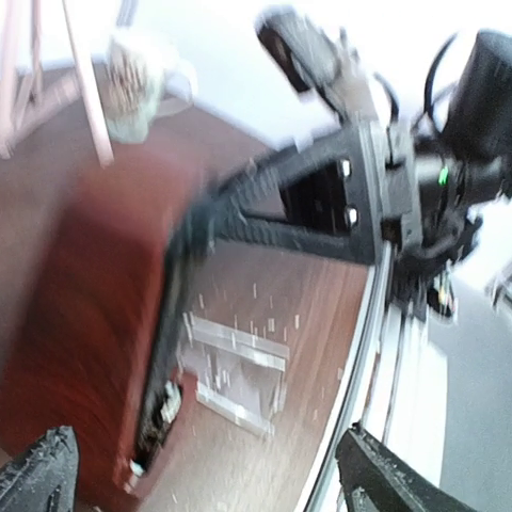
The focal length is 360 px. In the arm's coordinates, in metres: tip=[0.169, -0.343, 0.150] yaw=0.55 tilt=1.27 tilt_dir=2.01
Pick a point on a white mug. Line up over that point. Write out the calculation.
White mug: at (143, 63)
Going straight down, the gripper lands at: (151, 493)
Offset right in the picture ≈ -0.081 m
Offset up in the picture ≈ 0.430 m
Picture right, in the arm's axes = (cos(yaw), sin(yaw)) = (cos(0.55), sin(0.55)) = (0.853, 0.523)
Picture up, in the arm's axes = (-sin(yaw), cos(yaw)) = (-0.523, 0.853)
Move = offset right × picture right + offset up × picture up = -0.081 × (0.853, 0.523) + 0.430 × (-0.523, 0.853) = (-0.294, 0.324) m
Goal = tip + move = (0.169, -0.343) + (-0.294, 0.324) = (-0.125, -0.019) m
Distance to move = √((-0.294)² + 0.324²) = 0.438 m
Already lined up (within 0.02 m)? 0.438 ≥ 0.02, so no
